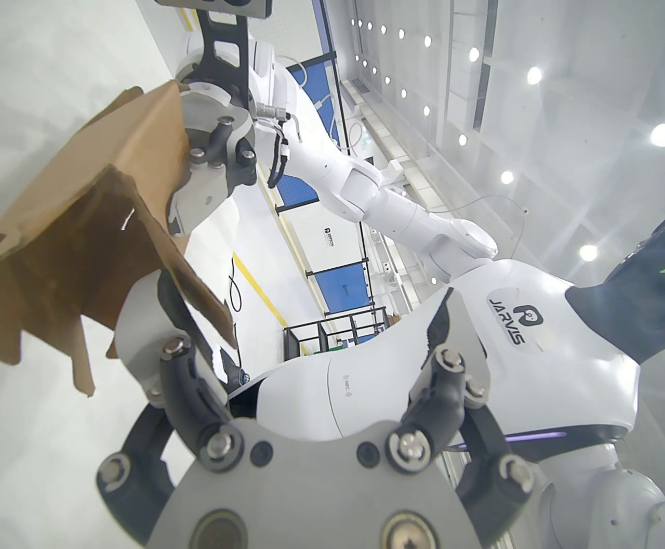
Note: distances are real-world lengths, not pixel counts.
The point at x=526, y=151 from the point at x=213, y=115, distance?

472 cm.

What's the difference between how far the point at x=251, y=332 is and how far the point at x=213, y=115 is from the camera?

173 cm.

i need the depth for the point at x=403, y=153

585 cm.

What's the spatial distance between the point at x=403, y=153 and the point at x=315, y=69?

422 cm.

